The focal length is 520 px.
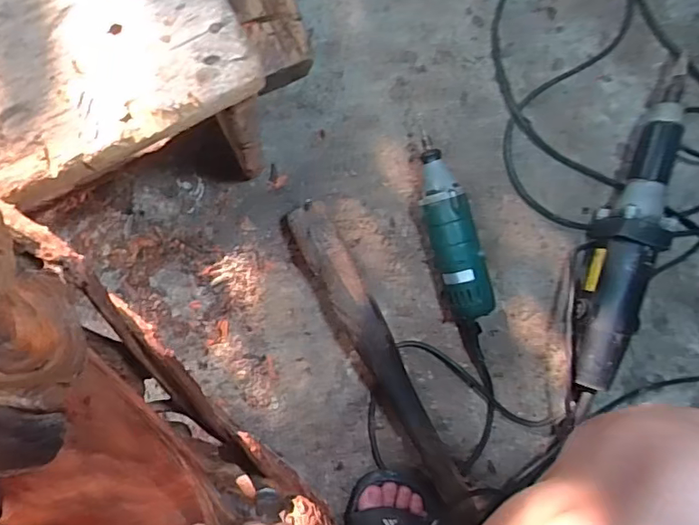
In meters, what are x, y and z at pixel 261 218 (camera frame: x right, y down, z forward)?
(-0.103, -0.051, 0.597)

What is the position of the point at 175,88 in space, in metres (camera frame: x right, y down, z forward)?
(-0.102, -0.103, 0.298)

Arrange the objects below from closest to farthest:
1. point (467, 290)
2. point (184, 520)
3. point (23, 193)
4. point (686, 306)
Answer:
1. point (23, 193)
2. point (184, 520)
3. point (467, 290)
4. point (686, 306)

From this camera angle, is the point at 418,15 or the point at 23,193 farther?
the point at 418,15

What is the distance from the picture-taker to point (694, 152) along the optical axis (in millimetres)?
673

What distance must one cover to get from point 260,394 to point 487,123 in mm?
418

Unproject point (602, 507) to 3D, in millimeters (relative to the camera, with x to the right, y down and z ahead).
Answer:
(128, 125, 275)

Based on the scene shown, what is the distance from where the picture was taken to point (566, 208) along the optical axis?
65.4cm

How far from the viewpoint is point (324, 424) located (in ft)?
2.046

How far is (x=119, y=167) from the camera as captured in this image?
511 mm

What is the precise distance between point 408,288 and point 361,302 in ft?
0.292

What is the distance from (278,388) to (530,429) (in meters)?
0.316

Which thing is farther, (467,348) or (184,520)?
(467,348)

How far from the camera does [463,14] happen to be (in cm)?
62.4

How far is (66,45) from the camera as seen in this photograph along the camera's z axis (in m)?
0.288

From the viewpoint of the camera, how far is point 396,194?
619mm

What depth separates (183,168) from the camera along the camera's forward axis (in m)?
0.585

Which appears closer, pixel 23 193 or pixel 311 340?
pixel 23 193

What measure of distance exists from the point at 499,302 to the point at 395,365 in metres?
0.162

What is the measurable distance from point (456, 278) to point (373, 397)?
0.579 ft

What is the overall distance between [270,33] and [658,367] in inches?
24.73

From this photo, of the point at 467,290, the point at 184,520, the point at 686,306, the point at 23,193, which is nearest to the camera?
the point at 23,193

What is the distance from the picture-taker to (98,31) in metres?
0.291
